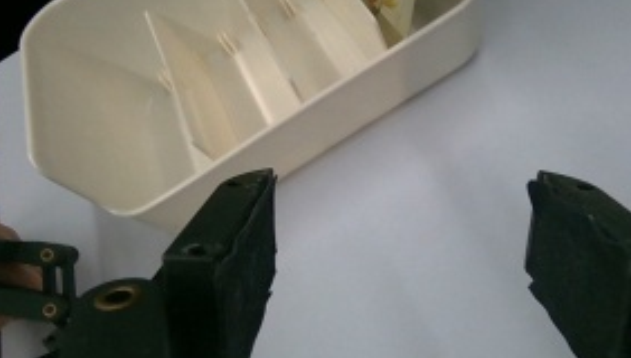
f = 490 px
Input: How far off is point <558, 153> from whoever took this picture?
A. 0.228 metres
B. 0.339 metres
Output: A. 0.228 metres
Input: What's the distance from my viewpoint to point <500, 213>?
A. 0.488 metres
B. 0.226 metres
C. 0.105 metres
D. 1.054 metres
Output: B. 0.226 metres
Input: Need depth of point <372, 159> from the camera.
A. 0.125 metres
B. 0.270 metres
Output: B. 0.270 metres
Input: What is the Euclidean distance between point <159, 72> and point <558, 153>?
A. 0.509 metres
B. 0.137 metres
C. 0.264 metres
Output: C. 0.264 metres
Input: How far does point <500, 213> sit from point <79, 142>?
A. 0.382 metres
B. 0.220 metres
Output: B. 0.220 metres
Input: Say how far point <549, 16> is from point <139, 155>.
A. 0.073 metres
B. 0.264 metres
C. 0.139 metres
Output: B. 0.264 metres
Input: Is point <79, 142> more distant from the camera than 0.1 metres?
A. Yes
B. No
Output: A. Yes
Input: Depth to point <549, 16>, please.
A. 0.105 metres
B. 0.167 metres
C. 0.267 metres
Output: C. 0.267 metres
